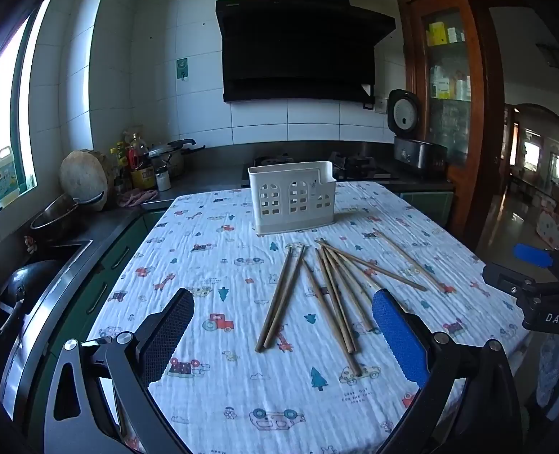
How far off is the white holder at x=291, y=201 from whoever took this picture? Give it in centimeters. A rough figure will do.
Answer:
Looks like 48 cm.
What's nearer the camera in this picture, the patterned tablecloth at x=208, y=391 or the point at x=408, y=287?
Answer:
The patterned tablecloth at x=208, y=391.
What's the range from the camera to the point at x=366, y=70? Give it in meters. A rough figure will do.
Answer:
Looks like 1.02 m.
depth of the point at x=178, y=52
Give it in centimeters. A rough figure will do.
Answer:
It's 92 cm away.
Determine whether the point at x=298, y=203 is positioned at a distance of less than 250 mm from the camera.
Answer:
Nope
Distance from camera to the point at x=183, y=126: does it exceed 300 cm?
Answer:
Nope
